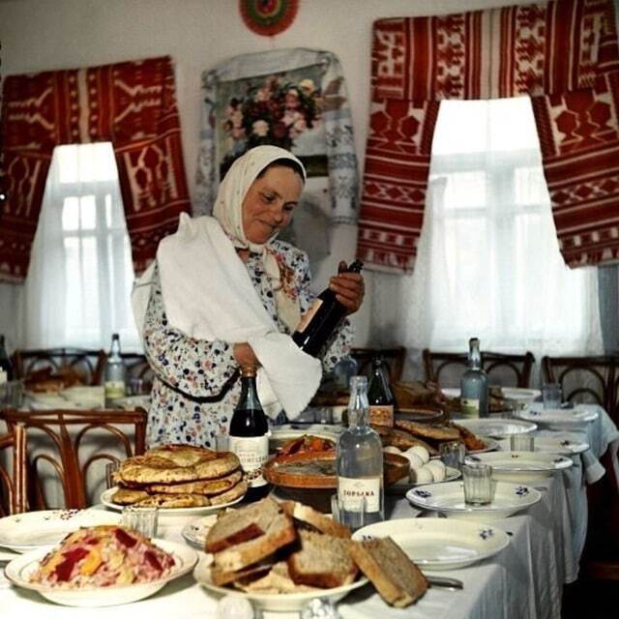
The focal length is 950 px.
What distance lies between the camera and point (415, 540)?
140cm

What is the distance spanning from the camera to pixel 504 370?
4.59m

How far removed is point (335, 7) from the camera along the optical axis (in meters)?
4.82

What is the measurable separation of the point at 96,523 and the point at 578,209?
10.9 ft

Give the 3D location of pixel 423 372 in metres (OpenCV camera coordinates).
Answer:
(0.56, 0.31, 4.66)

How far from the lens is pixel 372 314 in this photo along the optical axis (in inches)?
187

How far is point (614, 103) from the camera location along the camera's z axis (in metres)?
4.31

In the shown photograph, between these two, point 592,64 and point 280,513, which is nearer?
point 280,513

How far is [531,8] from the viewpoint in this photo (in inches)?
176

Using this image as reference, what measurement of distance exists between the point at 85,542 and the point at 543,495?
0.92m

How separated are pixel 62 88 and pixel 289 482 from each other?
4.23 metres

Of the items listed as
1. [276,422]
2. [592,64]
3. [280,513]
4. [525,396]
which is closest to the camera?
[280,513]

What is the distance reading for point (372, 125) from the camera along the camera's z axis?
15.5ft

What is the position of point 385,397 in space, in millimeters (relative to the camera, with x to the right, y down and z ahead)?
(181, 209, 2266)

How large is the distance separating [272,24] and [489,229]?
1578 mm

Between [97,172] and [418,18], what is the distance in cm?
194

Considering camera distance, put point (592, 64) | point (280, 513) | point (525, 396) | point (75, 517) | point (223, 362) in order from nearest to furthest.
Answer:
point (280, 513), point (75, 517), point (223, 362), point (525, 396), point (592, 64)

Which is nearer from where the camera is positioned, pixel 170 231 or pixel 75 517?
pixel 75 517

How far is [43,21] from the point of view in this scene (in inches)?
213

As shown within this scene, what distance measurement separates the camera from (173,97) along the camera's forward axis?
5.12 meters

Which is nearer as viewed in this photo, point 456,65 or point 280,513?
point 280,513

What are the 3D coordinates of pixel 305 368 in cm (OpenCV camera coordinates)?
(-1, 14, 223)

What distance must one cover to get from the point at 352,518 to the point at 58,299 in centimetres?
418
